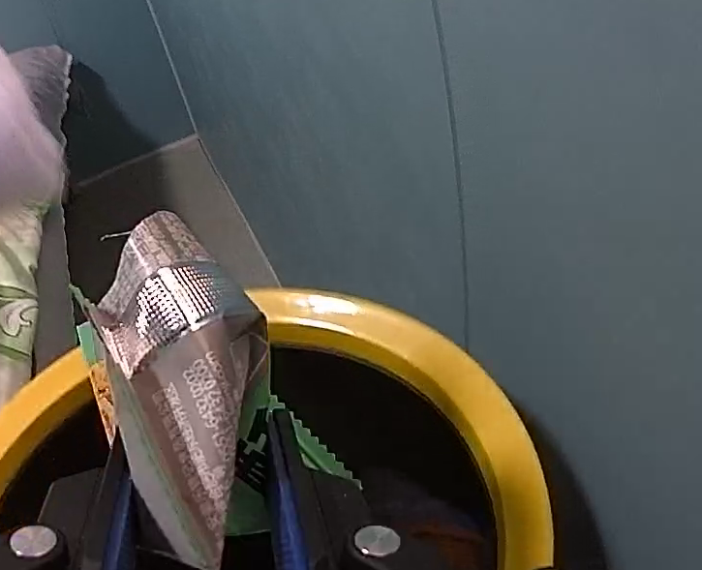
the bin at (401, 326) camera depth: 275 millimetres
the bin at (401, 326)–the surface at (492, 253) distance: 59 millimetres
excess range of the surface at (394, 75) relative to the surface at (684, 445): 117 millimetres
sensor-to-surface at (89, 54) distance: 1451 millimetres
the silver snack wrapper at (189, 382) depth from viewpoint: 92 millimetres
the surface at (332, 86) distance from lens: 404 millimetres
